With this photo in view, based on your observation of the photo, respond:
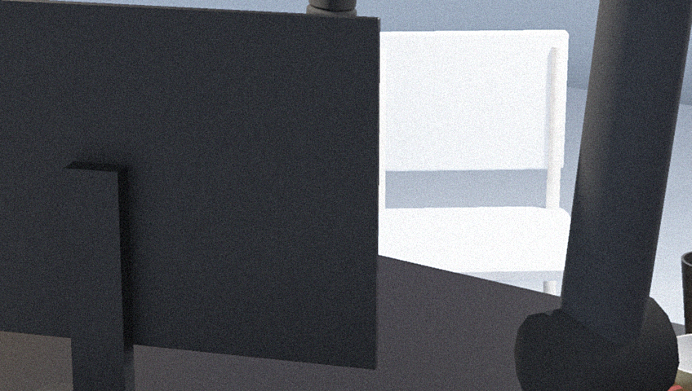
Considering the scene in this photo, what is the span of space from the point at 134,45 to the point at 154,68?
2.9 centimetres

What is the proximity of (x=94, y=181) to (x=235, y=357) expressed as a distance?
14.70 inches

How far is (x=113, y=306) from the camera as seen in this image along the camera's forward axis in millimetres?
1673

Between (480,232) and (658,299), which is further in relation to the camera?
(658,299)

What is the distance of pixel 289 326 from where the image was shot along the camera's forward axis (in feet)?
5.441

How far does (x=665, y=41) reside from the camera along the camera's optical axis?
1422mm

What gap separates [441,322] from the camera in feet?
6.718

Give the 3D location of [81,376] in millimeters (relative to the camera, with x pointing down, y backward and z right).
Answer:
(178, -1703, -259)

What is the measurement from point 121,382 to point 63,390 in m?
0.151

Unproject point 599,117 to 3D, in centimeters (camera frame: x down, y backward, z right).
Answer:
(-6.5, -146.2, 21.3)

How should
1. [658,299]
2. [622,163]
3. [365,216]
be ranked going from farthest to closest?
[658,299] > [365,216] > [622,163]

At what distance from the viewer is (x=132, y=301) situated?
5.563 ft

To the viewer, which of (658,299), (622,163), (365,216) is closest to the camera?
(622,163)

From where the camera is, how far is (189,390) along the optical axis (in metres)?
1.847

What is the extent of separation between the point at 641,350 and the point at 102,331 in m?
0.517

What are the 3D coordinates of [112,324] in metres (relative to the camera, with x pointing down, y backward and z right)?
(0.125, -1.678, -0.225)

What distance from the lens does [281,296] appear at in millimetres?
1652

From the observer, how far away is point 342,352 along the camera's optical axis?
5.418ft

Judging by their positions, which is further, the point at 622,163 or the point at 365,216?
the point at 365,216

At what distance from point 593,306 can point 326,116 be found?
298 mm

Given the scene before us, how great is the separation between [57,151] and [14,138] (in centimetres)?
4.6

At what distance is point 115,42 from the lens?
1.626m

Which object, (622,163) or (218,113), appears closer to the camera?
(622,163)
